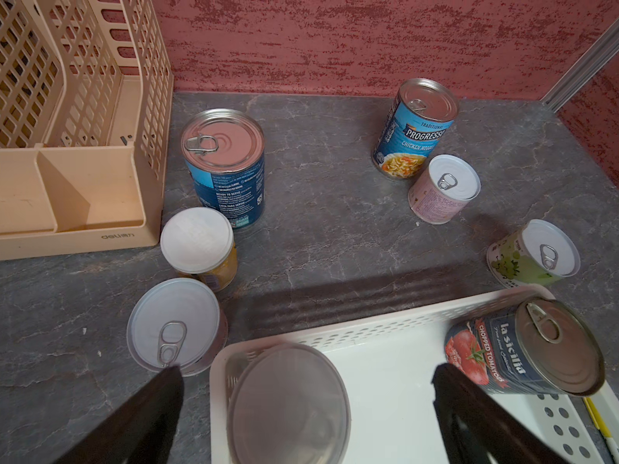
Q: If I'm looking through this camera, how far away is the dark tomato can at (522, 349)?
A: 215 millimeters
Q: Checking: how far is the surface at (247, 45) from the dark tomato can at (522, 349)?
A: 529 millimeters
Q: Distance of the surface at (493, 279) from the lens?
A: 371 millimeters
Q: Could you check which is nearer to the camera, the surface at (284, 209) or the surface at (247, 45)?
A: the surface at (284, 209)
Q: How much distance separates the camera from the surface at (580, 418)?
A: 260 millimeters
